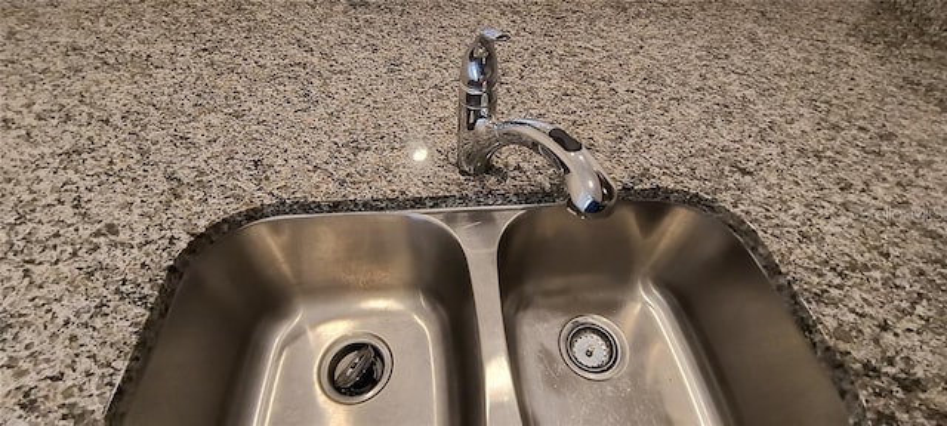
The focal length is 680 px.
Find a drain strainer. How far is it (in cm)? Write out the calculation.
Pixel: (355, 369)
Endpoints: (323, 391), (386, 345)
Size in the image = sqrt((386 - 323)^2 + (391 - 345)^2) = 78 px
Physical size ≈ 11.0 cm
Distance = focal length * physical size / size in the image = 680 * 11.0 / 78 = 95.9 cm
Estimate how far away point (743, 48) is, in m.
1.26
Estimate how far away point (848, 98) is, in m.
1.14
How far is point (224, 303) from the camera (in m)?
0.92
